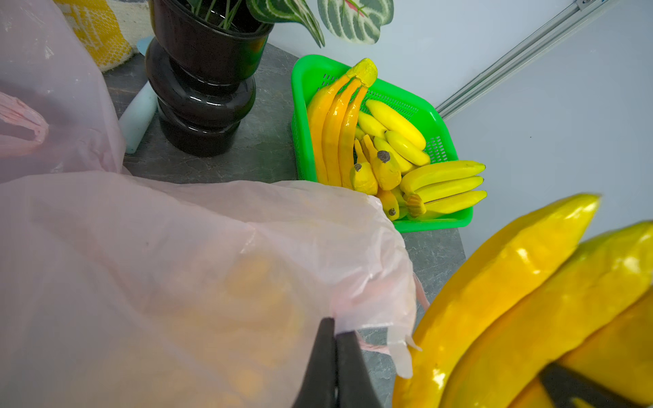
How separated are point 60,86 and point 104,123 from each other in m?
0.047

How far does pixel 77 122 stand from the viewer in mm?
218

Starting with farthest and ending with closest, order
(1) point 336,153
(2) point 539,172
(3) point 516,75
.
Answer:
(3) point 516,75
(2) point 539,172
(1) point 336,153

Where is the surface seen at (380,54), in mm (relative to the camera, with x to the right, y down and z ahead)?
(122, -325, 541)

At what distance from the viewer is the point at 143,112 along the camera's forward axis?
26.6 centimetres

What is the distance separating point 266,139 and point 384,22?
0.777 ft

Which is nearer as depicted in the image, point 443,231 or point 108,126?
point 108,126

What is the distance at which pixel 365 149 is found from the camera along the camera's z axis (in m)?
0.424

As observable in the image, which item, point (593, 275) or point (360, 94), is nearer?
point (593, 275)

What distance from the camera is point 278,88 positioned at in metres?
0.420

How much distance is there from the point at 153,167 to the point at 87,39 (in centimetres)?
16.5

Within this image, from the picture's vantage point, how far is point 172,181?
0.913 feet

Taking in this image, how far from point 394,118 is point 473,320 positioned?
369 mm

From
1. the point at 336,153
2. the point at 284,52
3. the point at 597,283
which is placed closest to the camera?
the point at 597,283

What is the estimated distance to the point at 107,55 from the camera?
277 millimetres

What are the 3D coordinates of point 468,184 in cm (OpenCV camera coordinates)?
(26.4, -2.9, 43.4)

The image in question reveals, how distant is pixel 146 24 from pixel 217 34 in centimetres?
25.0

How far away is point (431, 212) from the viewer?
1.425 feet

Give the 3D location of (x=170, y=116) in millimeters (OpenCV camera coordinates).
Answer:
(-179, -90, 258)

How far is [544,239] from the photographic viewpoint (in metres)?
0.116

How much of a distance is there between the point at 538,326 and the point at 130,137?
0.382m

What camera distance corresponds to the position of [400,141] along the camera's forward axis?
16.81 inches

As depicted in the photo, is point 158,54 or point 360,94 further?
point 360,94
